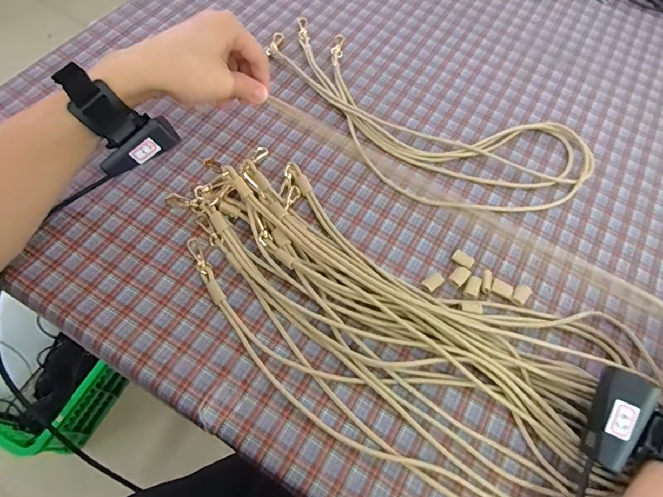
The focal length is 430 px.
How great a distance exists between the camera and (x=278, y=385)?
1.167ft

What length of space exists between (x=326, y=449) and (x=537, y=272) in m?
0.264

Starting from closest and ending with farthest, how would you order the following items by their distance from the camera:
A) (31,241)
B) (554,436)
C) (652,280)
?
(554,436) → (31,241) → (652,280)

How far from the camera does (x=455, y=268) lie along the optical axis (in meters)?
0.417

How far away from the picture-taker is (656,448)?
0.976 ft

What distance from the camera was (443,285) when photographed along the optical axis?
1.337 feet

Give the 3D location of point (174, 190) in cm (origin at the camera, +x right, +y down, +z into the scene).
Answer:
(-15.9, -5.9, 43.3)

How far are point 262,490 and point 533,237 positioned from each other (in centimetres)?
39.4

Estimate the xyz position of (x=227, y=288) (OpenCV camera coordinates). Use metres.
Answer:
(-0.095, 0.036, 0.392)

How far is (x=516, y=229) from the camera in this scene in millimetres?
447

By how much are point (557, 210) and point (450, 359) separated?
8.64 inches

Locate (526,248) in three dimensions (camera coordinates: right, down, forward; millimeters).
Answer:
(199, 0, 437)

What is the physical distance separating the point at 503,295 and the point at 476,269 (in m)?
0.035

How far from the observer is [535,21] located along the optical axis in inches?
24.39

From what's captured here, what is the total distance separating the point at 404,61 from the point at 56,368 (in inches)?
35.99

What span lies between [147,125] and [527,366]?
393 mm

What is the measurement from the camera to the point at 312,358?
0.369 meters

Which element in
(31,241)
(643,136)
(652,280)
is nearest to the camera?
(31,241)

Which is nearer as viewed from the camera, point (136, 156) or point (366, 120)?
point (136, 156)

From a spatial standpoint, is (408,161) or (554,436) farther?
(408,161)

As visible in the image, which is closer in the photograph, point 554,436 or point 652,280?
point 554,436

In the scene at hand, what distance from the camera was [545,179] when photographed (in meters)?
0.483

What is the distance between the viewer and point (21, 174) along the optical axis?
355 millimetres
